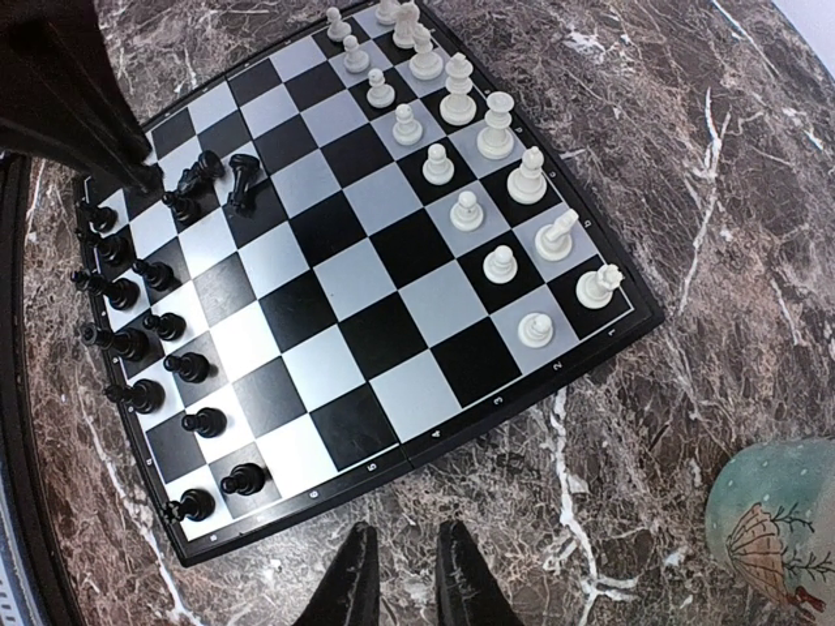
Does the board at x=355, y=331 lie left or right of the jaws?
left
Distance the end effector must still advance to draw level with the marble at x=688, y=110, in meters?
0.207 m
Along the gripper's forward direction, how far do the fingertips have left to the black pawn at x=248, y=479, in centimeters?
7.9 cm
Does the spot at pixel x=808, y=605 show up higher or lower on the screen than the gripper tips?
lower
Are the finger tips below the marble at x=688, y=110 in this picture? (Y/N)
Y
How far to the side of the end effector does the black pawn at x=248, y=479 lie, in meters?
left by 0.075 m
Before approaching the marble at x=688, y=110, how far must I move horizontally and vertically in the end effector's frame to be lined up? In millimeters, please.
right by 185 mm, then up by 108 mm
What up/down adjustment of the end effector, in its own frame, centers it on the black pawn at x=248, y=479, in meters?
down by 0.067 m
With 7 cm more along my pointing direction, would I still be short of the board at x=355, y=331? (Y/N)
Y
